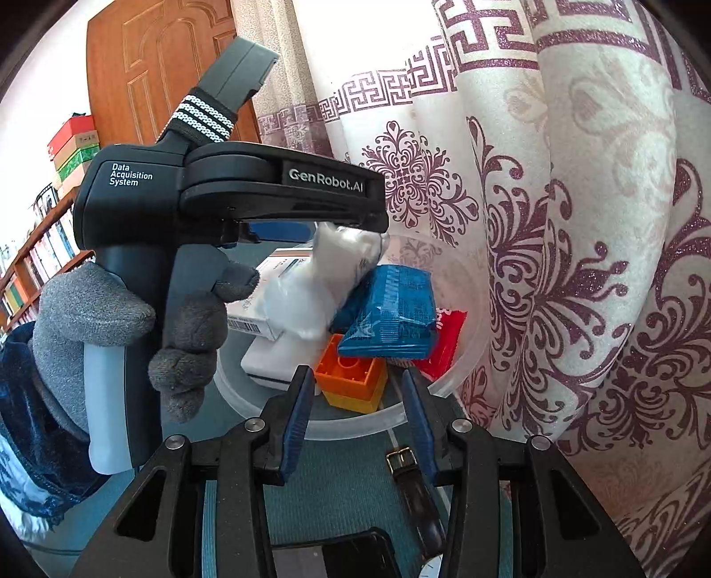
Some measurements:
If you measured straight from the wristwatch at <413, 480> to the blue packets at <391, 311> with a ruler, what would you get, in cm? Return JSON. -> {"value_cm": 9.5}
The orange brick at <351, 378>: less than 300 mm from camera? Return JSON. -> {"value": true}
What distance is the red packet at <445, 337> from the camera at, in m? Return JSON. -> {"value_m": 0.172}
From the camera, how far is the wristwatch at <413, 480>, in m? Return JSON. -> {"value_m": 0.119}
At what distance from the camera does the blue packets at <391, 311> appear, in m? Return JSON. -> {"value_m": 0.149}
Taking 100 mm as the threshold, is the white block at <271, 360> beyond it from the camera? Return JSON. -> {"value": true}
